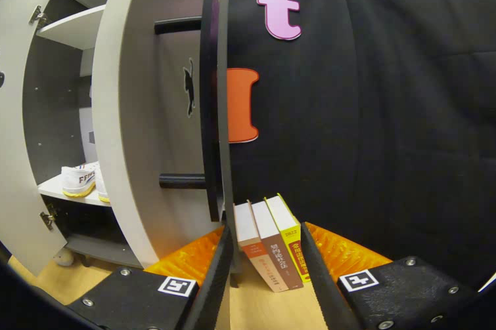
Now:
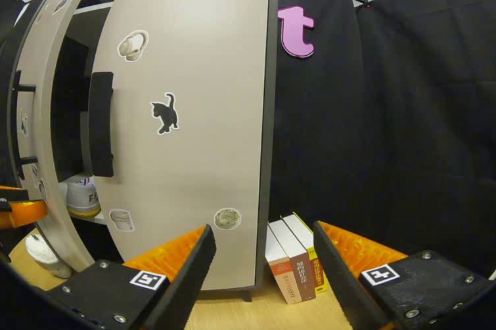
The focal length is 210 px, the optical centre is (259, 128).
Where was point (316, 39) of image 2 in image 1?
[303, 21]
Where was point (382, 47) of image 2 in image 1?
[373, 25]
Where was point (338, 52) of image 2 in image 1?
[327, 33]
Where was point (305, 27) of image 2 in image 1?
[290, 11]
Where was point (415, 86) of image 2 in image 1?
[411, 63]
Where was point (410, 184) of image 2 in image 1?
[413, 168]
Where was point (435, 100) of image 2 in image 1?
[433, 76]
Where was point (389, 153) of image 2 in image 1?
[388, 134]
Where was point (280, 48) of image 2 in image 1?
[263, 30]
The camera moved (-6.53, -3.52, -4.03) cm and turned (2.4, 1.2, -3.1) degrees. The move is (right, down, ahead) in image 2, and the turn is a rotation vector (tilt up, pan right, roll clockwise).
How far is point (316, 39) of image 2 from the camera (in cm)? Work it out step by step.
Same point in image 1: (303, 21)
Lens distortion: too large to triangulate
Estimated depth ≈ 89.0 cm
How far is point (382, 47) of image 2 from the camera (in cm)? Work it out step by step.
Same point in image 1: (373, 25)
Lens distortion: too large to triangulate
Estimated depth ≈ 87.8 cm
